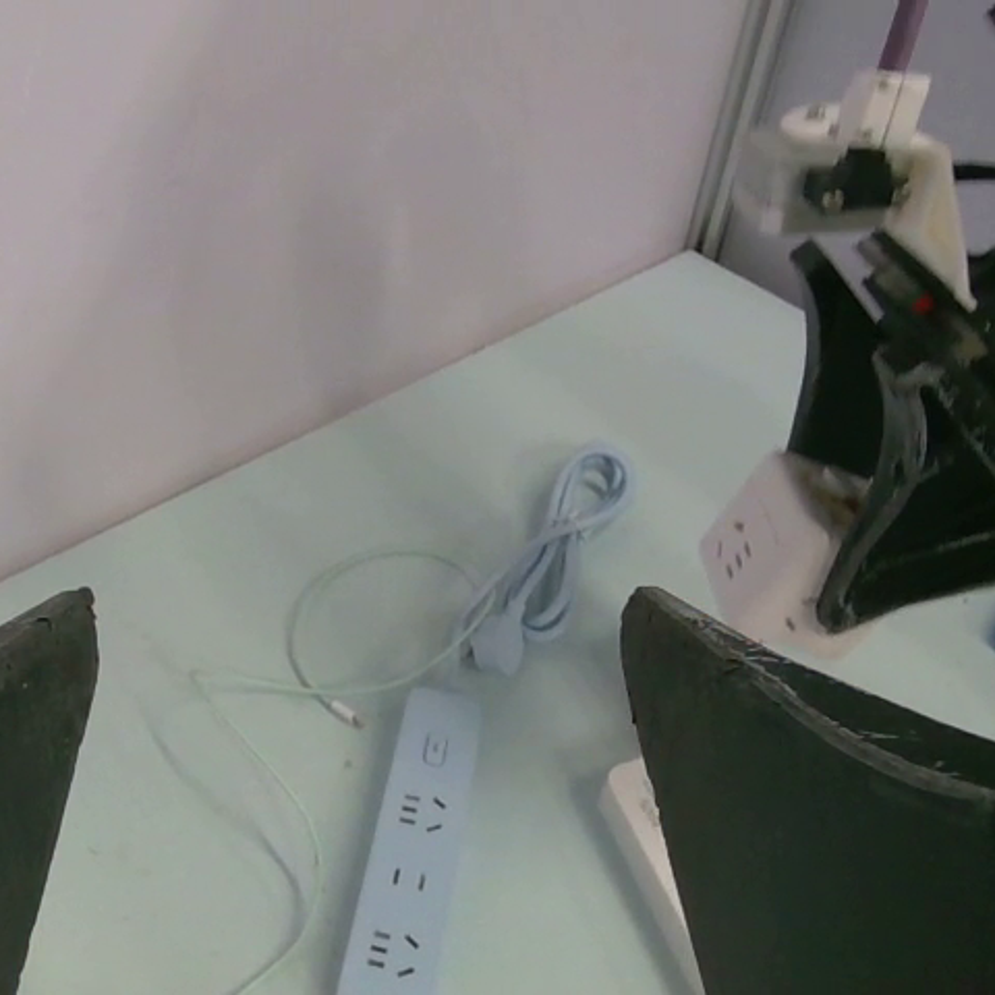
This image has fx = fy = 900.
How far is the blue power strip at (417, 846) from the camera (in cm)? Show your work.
Actual size ≈ 4.3 cm
Edge pixels: (374, 839), (458, 854)
Apparent size = √((458 - 374)² + (854 - 839)²) = 85 px
Depth = focal length × actual size / apparent size = 900 × 4.3 / 85 = 45.5 cm
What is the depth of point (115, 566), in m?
0.61
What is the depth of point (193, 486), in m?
0.67
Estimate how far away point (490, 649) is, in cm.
52.9
